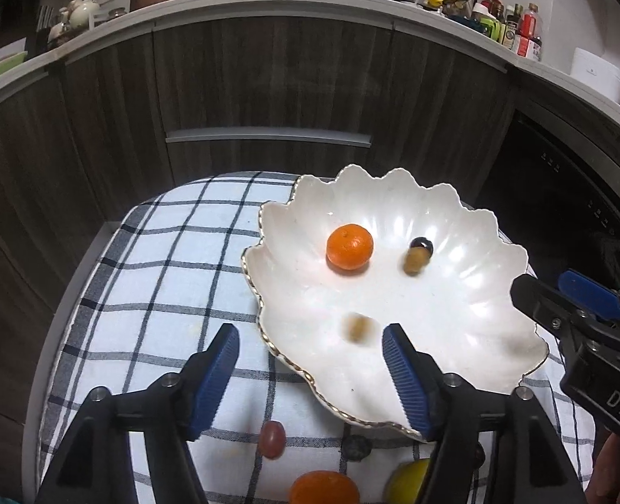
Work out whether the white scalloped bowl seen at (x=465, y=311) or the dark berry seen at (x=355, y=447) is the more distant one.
That would be the white scalloped bowl.
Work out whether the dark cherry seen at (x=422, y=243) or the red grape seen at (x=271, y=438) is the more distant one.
That would be the dark cherry.
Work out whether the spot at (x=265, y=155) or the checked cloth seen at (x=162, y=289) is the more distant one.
That would be the spot at (x=265, y=155).
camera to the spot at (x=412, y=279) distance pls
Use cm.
I'd estimate 26.5 centimeters.
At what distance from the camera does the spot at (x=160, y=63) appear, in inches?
The depth is 18.4 inches.
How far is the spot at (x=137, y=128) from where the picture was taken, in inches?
Its depth is about 23.2 inches.
